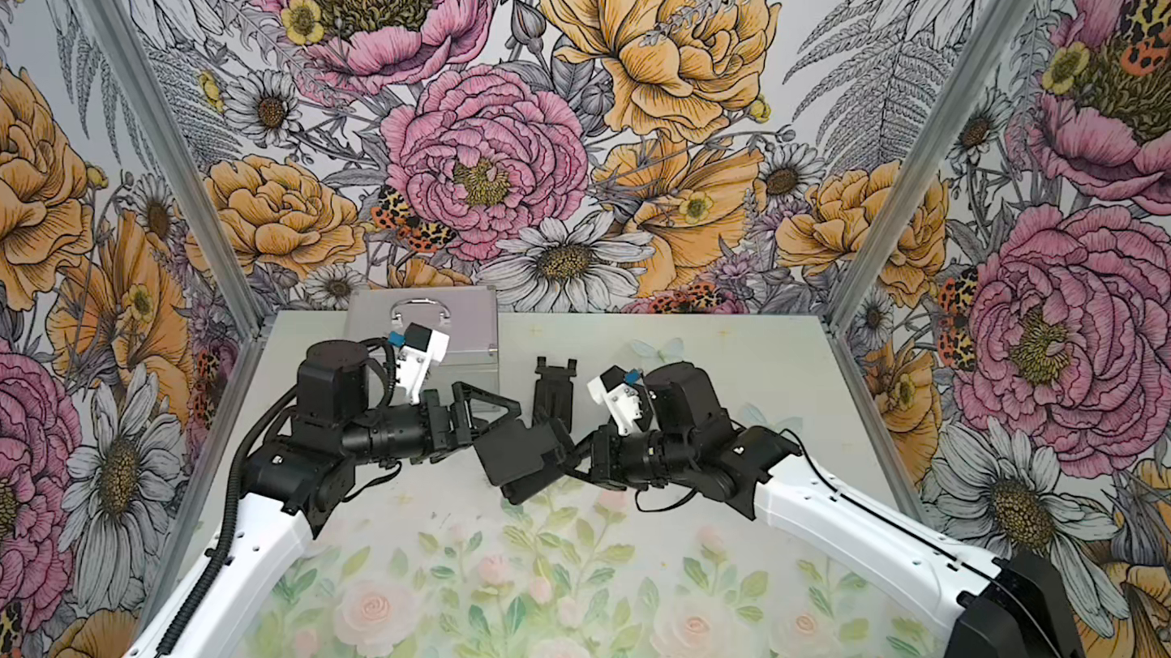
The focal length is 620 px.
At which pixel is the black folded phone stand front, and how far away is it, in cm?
(554, 395), 102.9 cm
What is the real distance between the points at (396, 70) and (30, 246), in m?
0.52
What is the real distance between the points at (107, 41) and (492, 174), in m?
0.56
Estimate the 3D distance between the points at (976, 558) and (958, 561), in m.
0.01
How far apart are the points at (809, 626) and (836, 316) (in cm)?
66.6
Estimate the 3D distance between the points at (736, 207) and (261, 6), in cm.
79.9
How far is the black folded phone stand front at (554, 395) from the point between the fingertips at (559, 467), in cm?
25.7
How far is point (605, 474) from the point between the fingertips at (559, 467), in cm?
11.0
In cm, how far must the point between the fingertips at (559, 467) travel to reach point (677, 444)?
17.4
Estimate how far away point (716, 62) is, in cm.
90.1
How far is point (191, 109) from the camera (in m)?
0.94
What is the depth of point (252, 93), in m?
0.93
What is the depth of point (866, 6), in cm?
84.4
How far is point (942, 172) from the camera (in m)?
0.98
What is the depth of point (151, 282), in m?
0.94
